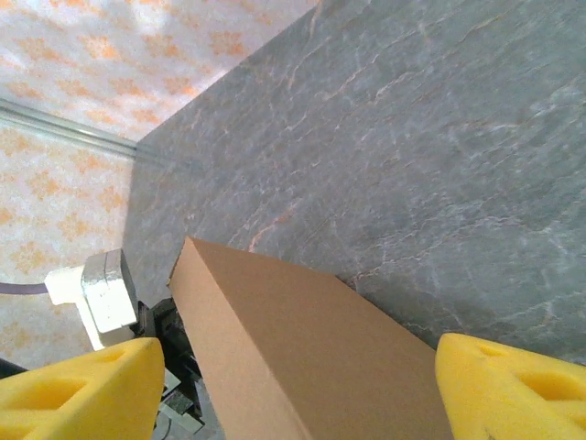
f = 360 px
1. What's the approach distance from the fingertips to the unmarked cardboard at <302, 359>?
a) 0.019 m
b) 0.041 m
b
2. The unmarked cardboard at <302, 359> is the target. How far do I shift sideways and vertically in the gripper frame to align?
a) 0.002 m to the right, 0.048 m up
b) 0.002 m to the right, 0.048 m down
b
